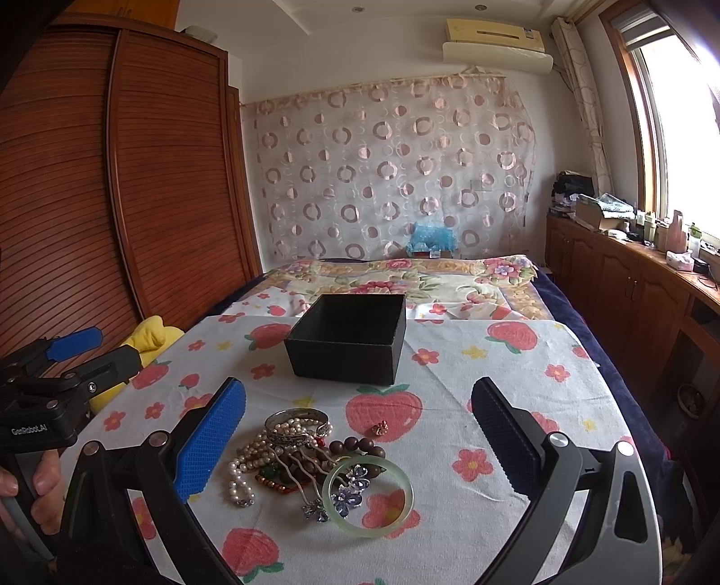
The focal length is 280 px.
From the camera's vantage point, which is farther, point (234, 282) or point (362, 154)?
point (362, 154)

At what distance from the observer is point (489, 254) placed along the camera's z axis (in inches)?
78.47

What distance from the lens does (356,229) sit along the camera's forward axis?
7.133ft

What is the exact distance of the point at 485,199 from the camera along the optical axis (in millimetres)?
1848

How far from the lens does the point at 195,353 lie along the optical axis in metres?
0.404

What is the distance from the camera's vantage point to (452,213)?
6.514ft

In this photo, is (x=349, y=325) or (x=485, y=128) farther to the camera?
(x=485, y=128)

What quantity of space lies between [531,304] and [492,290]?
198mm

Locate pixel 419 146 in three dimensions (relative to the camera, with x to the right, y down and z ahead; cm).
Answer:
(45.7, -117.5, 180.6)

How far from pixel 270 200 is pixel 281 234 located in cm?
31.5

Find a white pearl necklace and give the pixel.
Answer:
[243, 468]

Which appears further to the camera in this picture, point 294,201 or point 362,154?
point 294,201

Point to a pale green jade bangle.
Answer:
(371, 495)

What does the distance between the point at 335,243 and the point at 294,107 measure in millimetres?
1241

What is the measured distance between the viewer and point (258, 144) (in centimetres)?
199.5

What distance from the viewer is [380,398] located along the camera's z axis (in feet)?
0.952

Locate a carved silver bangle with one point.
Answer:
(294, 420)

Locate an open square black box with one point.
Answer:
(346, 344)

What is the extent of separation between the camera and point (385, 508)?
0.567 ft

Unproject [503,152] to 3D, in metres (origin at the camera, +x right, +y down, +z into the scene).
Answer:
(1.087, -1.131, 1.644)

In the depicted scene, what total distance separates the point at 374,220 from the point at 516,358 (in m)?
1.948
